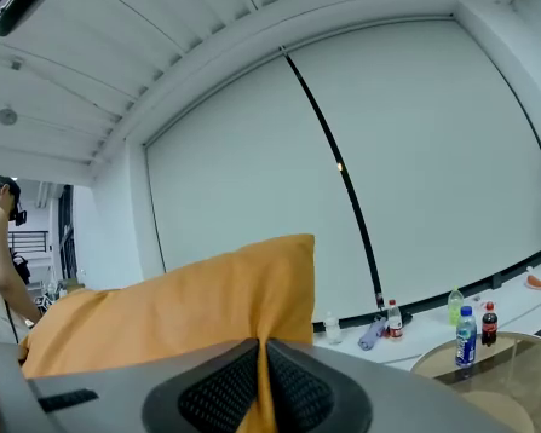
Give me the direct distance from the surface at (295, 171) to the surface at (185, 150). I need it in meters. about 1.08 metres
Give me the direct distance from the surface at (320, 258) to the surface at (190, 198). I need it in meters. about 1.17 metres
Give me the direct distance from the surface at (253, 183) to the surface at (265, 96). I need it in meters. about 0.73 metres
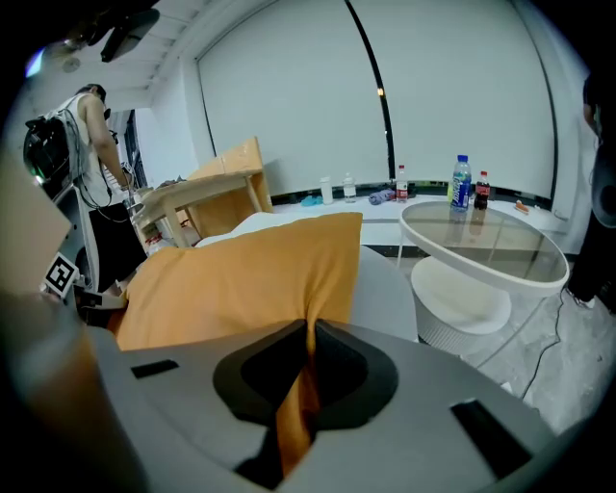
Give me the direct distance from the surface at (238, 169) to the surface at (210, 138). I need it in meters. about 0.87 metres
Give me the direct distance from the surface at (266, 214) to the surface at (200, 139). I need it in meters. about 1.65 metres
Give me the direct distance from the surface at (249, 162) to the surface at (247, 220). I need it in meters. about 0.76 metres
